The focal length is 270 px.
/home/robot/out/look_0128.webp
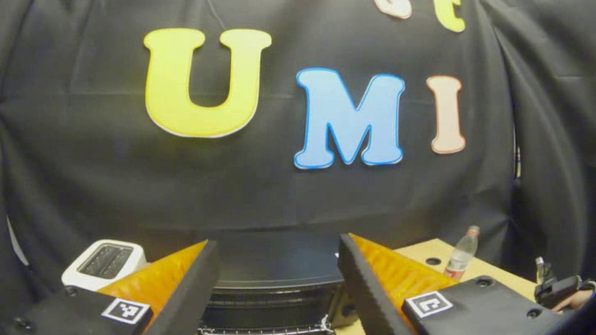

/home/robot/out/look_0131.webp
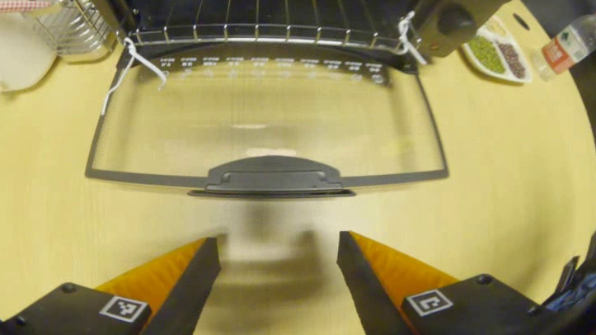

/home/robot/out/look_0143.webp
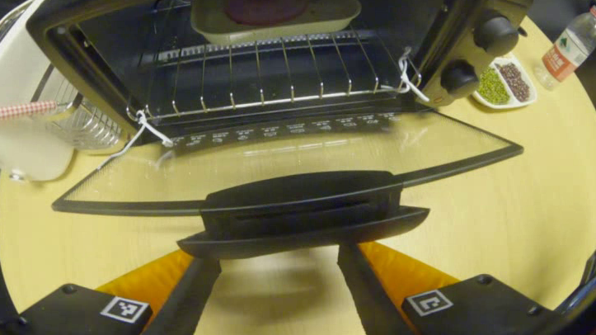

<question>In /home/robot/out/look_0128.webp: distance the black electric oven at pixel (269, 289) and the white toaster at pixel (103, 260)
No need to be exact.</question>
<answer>About 35 cm.</answer>
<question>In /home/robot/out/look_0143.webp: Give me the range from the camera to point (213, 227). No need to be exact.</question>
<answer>I'd estimate 11 cm.</answer>
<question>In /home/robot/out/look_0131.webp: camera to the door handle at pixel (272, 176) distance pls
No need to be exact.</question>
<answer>It's roughly 16 cm from the lens.</answer>
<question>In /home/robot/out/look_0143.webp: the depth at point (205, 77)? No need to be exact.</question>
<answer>25 cm, roughly.</answer>
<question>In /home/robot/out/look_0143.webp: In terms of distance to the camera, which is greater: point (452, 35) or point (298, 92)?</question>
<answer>Point (298, 92) is the farther one.</answer>
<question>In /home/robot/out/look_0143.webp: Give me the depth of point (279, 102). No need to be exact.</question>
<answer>Point (279, 102) sits about 24 cm away.</answer>
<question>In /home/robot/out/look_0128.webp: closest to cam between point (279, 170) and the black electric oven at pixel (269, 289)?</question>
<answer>The black electric oven at pixel (269, 289), it seems.</answer>
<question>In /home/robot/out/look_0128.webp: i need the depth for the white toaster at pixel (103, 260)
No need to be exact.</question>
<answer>41 cm or so.</answer>
